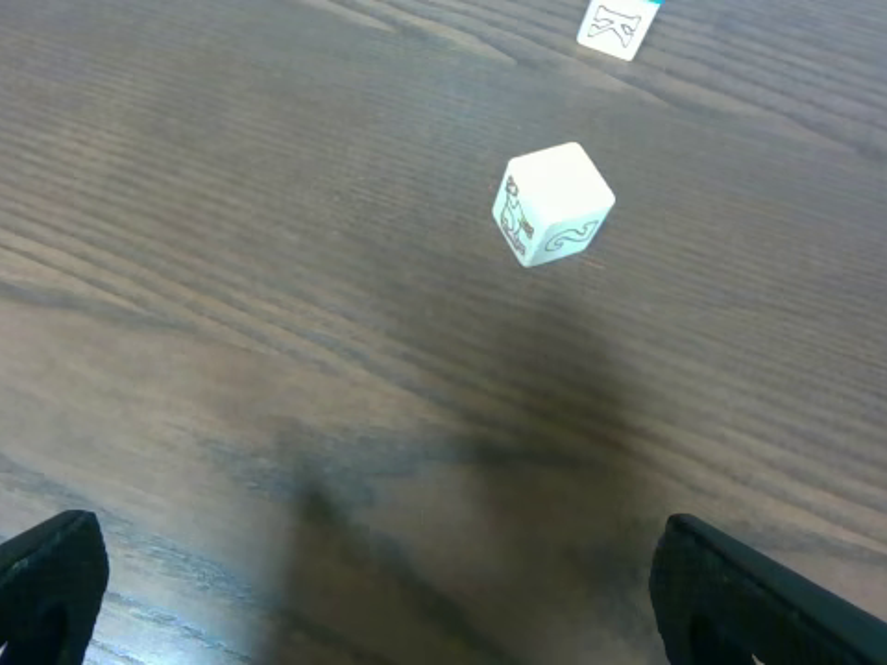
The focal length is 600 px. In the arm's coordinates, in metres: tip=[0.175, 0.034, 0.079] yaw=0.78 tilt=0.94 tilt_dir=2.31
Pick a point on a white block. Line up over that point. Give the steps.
White block: at (557, 200)
Going straight down, the gripper lands at: (352, 591)
Gap right in the picture ≈ 0.067 m
Gap up in the picture ≈ 0.123 m
Picture right, in the arm's axes = (cos(yaw), sin(yaw)) = (cos(0.78), sin(0.78)) = (0.711, 0.703)
Picture up, in the arm's axes = (-sin(yaw), cos(yaw)) = (-0.703, 0.711)
Move = gap right × picture right + gap up × picture up = 0.067 × (0.711, 0.703) + 0.123 × (-0.703, 0.711) = (-0.039, 0.135) m
Goal = tip + move = (0.175, 0.034) + (-0.039, 0.135) = (0.136, 0.169) m
Distance to move = √((-0.039)² + 0.135²) = 0.141 m
Lined up already (within 0.02 m)? 0.141 ≥ 0.02, so no
